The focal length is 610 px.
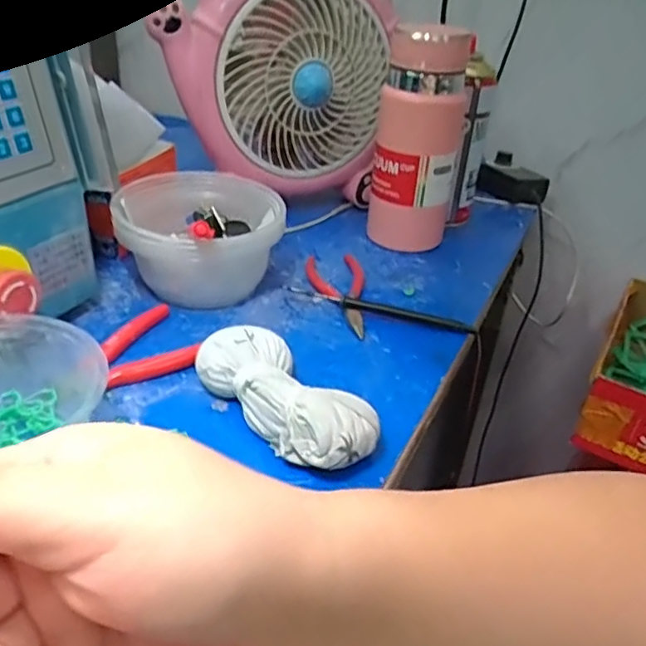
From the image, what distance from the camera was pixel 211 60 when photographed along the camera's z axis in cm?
56.0

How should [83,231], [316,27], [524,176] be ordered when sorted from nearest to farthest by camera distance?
[83,231] < [316,27] < [524,176]

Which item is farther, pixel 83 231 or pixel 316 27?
pixel 316 27

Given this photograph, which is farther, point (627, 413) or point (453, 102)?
point (627, 413)

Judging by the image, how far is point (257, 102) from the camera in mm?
588

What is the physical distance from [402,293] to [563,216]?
60.8cm

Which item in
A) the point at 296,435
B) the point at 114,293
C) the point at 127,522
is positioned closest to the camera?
the point at 127,522

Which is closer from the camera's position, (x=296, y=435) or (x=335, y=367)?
(x=296, y=435)

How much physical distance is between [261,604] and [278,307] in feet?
1.238

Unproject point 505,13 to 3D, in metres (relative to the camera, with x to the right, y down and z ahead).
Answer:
(0.214, -0.363, 0.720)

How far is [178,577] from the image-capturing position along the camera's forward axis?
0.459 ft

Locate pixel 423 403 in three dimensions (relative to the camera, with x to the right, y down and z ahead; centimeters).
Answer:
(7.0, 5.6, 42.7)

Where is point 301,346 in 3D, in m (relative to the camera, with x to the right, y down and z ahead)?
(-0.016, 0.018, 0.474)

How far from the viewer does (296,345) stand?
18.72 inches

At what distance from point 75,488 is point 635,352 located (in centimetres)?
82.1

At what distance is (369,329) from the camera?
1.622 feet

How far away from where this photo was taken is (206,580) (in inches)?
5.58

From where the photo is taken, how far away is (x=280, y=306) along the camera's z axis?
515 millimetres

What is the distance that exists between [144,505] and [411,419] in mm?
284

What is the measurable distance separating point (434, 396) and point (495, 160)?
446 millimetres

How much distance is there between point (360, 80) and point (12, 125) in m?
0.354

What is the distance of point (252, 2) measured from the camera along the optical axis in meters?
0.542

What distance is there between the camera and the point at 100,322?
481 mm
